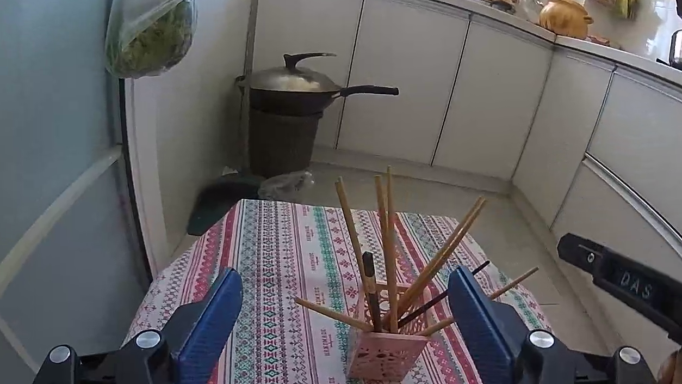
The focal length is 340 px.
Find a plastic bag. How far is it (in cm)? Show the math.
Position in the image: (282, 186)
Edge pixels: (258, 193), (314, 181)
Apparent size = √((314 − 258)² + (193 − 181)²) = 57 px
True size ≈ 16.0 cm
Depth = focal length × true size ÷ apparent size = 340 × 16.0 ÷ 57 = 95.4 cm
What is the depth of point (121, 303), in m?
0.375
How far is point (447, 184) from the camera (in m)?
1.431
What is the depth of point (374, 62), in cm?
117.2
